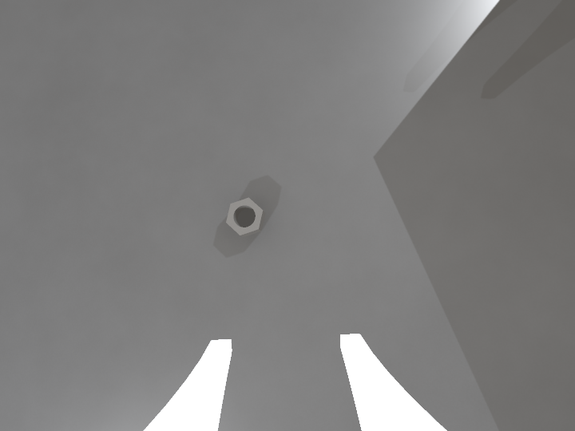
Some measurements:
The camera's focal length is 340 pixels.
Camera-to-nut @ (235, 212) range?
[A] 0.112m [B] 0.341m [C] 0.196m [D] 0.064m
[C] 0.196m

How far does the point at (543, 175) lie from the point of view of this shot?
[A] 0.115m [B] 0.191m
[B] 0.191m

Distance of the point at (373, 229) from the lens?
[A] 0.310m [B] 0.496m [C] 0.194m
[C] 0.194m

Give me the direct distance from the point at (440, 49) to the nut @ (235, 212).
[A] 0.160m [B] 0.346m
[A] 0.160m

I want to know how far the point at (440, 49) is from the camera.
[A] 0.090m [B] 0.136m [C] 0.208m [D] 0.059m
[C] 0.208m

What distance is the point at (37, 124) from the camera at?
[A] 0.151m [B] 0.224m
[B] 0.224m

